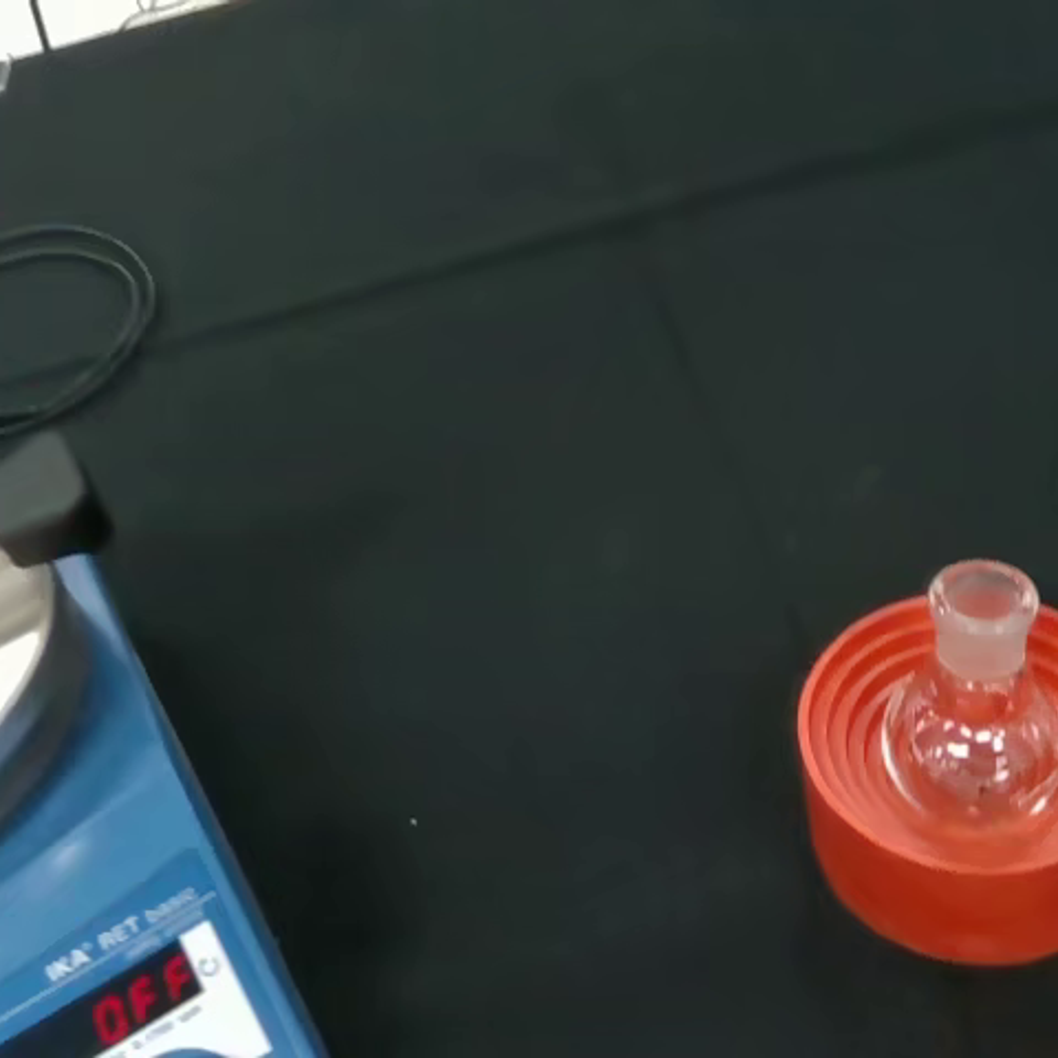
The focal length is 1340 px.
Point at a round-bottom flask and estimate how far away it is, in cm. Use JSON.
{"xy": [979, 735], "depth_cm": 36.0}
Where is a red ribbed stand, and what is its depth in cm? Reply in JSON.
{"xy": [979, 829], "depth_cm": 35.9}
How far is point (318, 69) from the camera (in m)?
0.79
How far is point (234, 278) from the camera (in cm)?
66.1
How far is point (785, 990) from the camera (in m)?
0.38
